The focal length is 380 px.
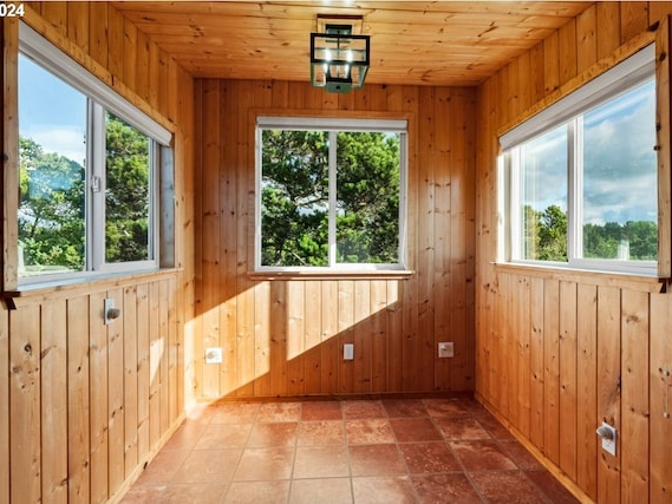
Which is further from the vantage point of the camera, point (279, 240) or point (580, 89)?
point (279, 240)

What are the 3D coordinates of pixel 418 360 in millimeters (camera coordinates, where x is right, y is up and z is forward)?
(668, -875, 3026)

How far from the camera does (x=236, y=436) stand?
2.46 m

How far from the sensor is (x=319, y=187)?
3044mm

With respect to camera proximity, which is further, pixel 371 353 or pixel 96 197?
pixel 371 353

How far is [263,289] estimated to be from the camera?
2.96 metres

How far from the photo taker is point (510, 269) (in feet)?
8.12

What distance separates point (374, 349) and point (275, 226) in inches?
50.0

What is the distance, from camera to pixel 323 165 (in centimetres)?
305

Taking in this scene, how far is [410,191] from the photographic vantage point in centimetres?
301

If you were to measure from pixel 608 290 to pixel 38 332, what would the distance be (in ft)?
7.47

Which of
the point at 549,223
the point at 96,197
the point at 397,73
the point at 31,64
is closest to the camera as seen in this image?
the point at 31,64

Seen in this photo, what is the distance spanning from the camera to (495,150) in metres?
2.71

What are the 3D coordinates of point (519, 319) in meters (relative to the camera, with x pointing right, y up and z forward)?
(1.18, -0.43, 2.39)

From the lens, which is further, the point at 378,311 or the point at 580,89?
the point at 378,311

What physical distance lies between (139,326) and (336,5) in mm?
1993

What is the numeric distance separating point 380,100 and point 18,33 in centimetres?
226

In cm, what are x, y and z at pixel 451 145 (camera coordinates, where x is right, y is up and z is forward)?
(94, 86, 302)

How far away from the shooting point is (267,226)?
305 centimetres

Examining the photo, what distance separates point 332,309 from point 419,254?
2.72 ft

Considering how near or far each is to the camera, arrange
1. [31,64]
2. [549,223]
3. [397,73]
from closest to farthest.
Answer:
[31,64], [549,223], [397,73]

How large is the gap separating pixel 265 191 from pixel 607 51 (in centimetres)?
230

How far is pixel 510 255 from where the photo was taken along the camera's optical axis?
263cm
